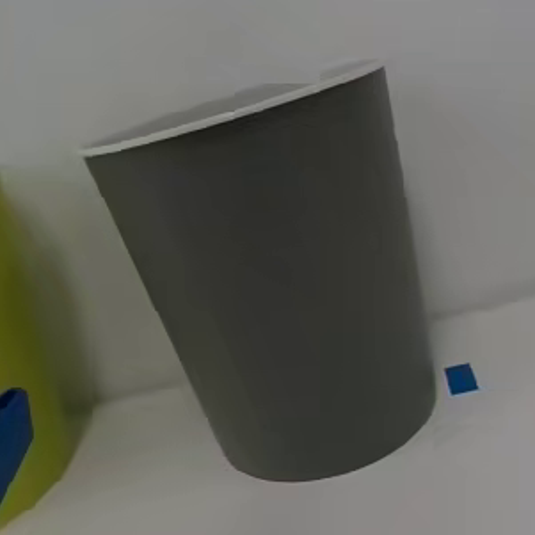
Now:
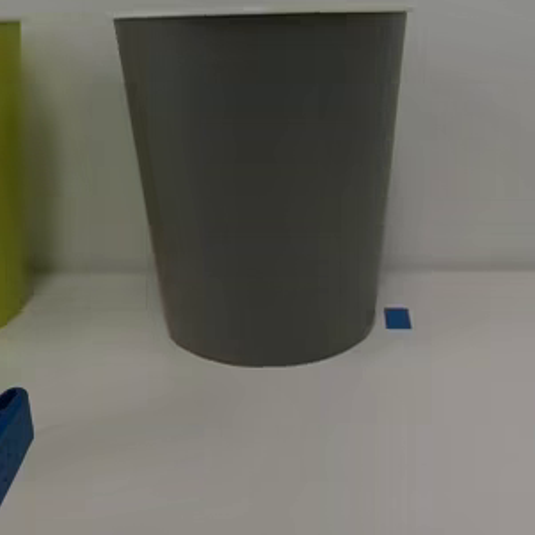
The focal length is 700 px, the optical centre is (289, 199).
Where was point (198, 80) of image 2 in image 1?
[180, 203]
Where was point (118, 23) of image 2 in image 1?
[89, 162]
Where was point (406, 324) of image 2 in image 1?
[471, 384]
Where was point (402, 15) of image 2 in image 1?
[380, 72]
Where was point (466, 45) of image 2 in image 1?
[459, 68]
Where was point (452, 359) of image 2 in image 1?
[530, 419]
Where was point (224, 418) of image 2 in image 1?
out of view
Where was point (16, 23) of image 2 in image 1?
out of view
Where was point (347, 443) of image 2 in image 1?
out of view
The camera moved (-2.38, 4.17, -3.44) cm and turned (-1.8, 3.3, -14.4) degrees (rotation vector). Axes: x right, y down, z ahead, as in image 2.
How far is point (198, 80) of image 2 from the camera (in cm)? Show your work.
In image 1: (180, 203)
Lens distortion: small
With the camera's turn undone = (180, 203) rotated by (1.8, -3.3, 14.4) degrees = (144, 149)
Shift in y = 149 − 80 = 69 px
Pixels from centre = 149 − 199 = -50 px
Depth = (focal length × move down − pixels from centre × move ahead) / shift = (700 × 4.17 − (-50) × (-3.44)) / 69 = (2919 − 172) / 69 = 2747 / 69 = 39.8 cm
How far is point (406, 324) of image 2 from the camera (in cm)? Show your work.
In image 1: (471, 384)
Lens distortion: small
With the camera's turn undone = (471, 384) rotated by (1.8, -3.3, 14.4) degrees = (380, 393)
Shift in y = 393 − 324 = 69 px
Pixels from centre = 393 − 199 = 194 px
Depth = (focal length × move down − pixels from centre × move ahead) / shift = (700 × 4.17 − 194 × (-3.44)) / 69 = (2919 − (-667.36)) / 69 = 3586.36 / 69 = 52.0 cm
